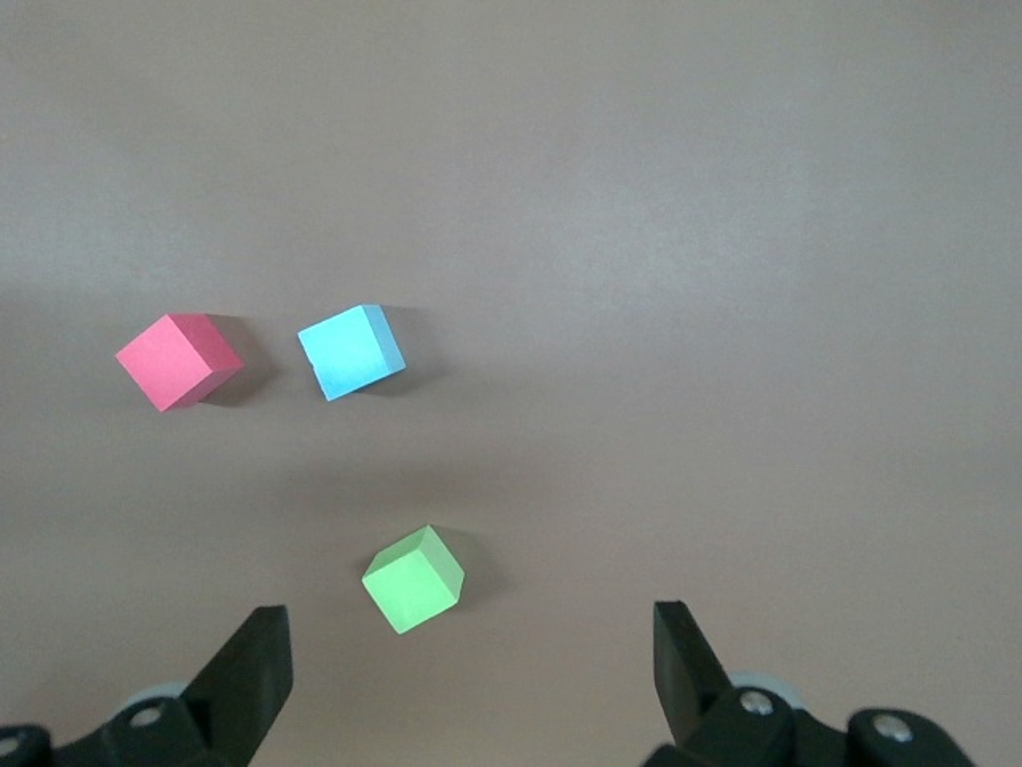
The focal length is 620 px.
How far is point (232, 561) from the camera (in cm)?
58.7
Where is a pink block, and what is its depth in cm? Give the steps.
Location: (179, 360)
Opposite edges: (142, 389), (218, 330)
Apparent size = √((218 - 142)² + (389 - 330)²) = 96 px
True size ≈ 7.9 cm
Distance from the camera = focal length × true size / apparent size = 620 × 7.9 / 96 = 51.0 cm
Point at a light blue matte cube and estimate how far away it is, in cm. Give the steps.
Location: (353, 352)
Opposite edges: (313, 367), (392, 332)
Apparent size = √((392 - 313)² + (367 - 332)²) = 86 px
True size ≈ 7.2 cm
Distance from the camera = focal length × true size / apparent size = 620 × 7.2 / 86 = 51.9 cm
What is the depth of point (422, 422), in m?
0.563
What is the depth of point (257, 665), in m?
0.130
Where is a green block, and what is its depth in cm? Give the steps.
Location: (412, 579)
Opposite edges: (377, 605), (451, 555)
Apparent size = √((451 - 377)² + (605 - 555)²) = 89 px
True size ≈ 7.7 cm
Distance from the camera = focal length × true size / apparent size = 620 × 7.7 / 89 = 53.6 cm
